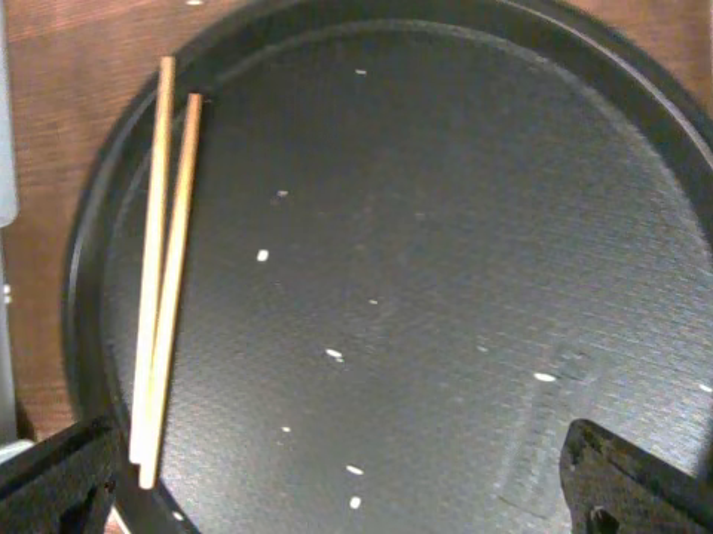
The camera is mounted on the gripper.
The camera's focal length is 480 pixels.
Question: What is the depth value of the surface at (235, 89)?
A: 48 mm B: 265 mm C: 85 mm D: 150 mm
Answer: B

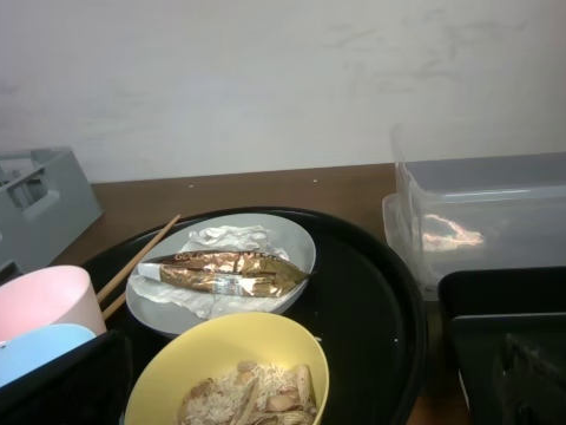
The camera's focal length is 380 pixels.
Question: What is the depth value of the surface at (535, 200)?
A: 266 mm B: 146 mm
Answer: A

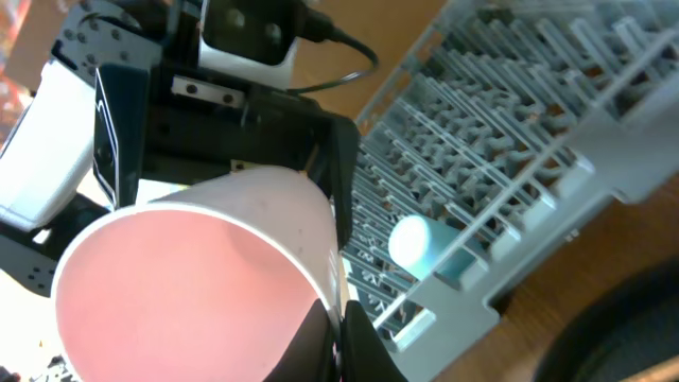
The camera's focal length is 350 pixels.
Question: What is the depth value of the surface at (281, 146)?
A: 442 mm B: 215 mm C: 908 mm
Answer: B

